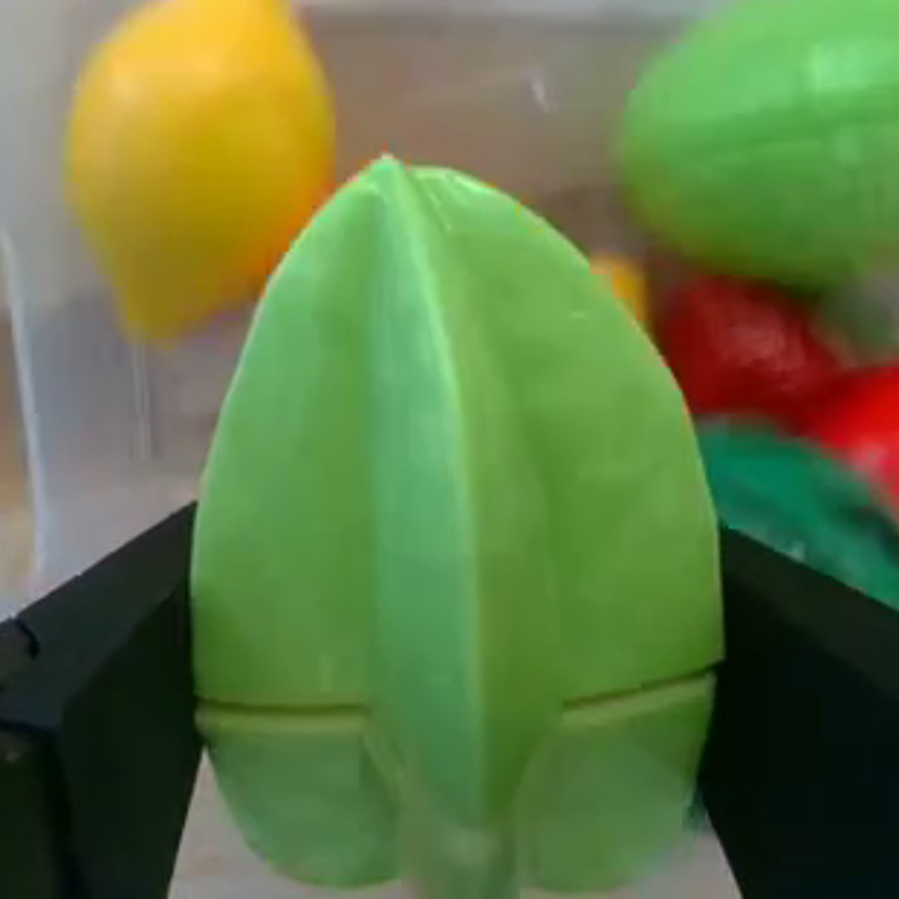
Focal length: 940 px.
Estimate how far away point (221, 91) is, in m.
0.140
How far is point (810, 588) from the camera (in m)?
0.082
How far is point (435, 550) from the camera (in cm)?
7.6
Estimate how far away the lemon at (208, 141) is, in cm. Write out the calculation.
True size: about 4.5 cm
Edges: (72, 206), (328, 85)
Apparent size = sqrt((328 - 72)^2 + (206 - 85)^2) = 283 px
Distance = focal length * true size / apparent size = 940 * 4.5 / 283 = 14.9 cm
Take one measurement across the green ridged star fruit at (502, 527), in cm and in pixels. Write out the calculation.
True size: about 4.7 cm
Edges: (195, 527), (718, 527)
Apparent size = 718 - 195 = 523 px
